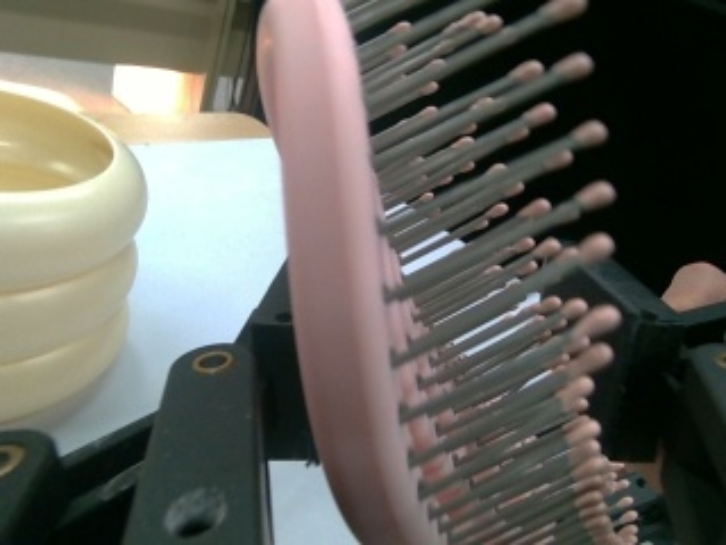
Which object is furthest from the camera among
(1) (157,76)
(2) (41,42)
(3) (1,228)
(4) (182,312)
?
(1) (157,76)

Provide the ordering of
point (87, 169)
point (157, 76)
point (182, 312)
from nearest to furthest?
point (87, 169), point (182, 312), point (157, 76)

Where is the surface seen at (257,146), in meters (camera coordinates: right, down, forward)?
(-0.104, -0.125, 0.496)

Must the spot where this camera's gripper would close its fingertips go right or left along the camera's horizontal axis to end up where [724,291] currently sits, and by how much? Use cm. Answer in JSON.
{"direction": "right", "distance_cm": 12.0}

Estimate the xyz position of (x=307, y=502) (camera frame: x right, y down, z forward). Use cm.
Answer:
(-2.4, 10.0, 21.4)

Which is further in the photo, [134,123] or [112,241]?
[134,123]

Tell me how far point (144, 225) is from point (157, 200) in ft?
0.113

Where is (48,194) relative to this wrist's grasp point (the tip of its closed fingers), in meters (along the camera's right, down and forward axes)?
(-0.116, -0.027, 0.050)

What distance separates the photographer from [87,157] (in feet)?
0.690

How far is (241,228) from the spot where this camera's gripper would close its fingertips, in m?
0.281

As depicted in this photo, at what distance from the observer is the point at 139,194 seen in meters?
0.190

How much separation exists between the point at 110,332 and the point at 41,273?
0.057m

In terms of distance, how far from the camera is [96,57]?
146.8 centimetres

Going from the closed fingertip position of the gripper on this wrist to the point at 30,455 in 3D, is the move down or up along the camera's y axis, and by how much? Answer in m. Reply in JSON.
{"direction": "down", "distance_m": 0.021}

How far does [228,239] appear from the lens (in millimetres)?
353

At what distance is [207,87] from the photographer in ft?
5.755

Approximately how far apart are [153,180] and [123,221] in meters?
0.218

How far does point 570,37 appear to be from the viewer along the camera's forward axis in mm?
968

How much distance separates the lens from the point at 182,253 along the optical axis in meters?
0.324

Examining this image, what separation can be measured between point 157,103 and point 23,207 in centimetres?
191.3

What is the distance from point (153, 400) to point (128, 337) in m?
0.043

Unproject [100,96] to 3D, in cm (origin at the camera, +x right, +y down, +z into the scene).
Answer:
(-97.1, -65.4, 187.9)

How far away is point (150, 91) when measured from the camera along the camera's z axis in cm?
184.9

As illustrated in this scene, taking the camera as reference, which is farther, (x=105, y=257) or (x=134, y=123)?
(x=134, y=123)

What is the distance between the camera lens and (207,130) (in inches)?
20.76

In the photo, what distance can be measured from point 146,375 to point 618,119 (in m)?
1.009
